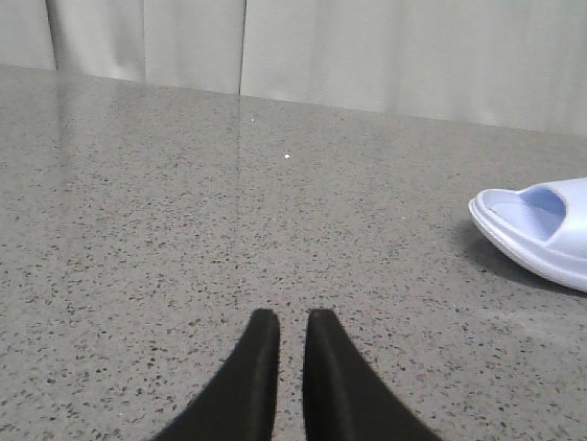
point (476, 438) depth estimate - 20 centimeters
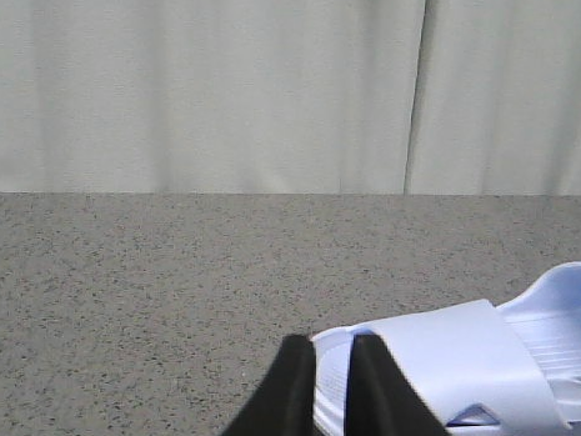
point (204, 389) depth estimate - 37 centimeters
